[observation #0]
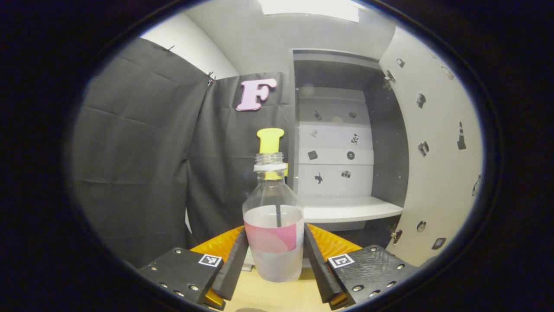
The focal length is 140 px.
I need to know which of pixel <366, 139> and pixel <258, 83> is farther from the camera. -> Pixel <258, 83>
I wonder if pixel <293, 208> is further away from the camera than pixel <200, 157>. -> No
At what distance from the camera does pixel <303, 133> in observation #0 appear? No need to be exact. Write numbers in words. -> Twenty-six inches
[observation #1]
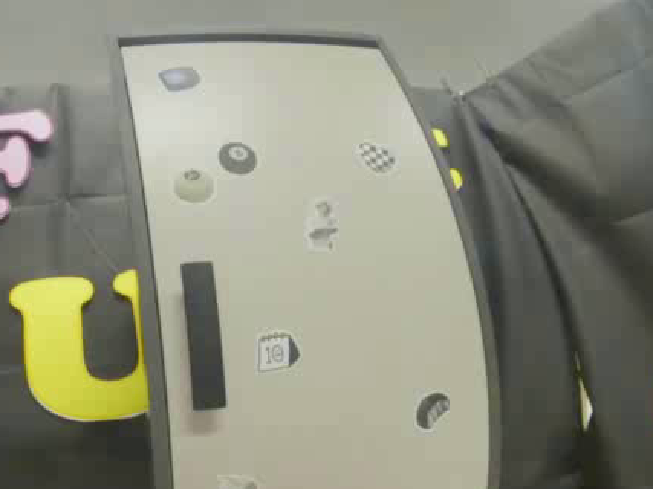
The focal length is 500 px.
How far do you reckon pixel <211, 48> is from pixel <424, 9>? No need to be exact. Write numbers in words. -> Ninety-six inches
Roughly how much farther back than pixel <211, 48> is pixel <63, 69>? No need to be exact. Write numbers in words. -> Seventy-two inches
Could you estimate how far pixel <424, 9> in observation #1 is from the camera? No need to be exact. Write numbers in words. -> One hundred inches
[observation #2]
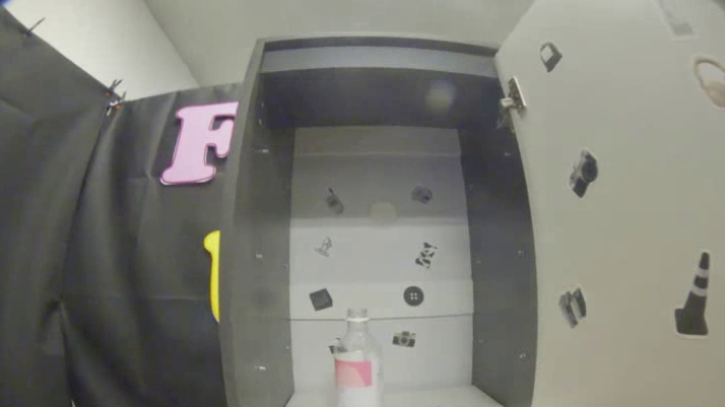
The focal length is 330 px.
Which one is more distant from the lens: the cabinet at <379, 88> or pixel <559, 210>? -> The cabinet at <379, 88>
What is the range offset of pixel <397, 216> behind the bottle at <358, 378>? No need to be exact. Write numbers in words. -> Thirteen inches
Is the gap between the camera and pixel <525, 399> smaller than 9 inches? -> No
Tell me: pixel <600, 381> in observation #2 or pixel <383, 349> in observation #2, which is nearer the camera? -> Pixel <600, 381> in observation #2
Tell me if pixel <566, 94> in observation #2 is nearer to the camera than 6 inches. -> No
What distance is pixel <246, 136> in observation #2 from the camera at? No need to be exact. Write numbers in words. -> Sixteen inches
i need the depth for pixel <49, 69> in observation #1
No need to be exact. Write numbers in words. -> Ninety-five inches
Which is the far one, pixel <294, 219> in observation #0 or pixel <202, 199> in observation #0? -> Pixel <202, 199> in observation #0
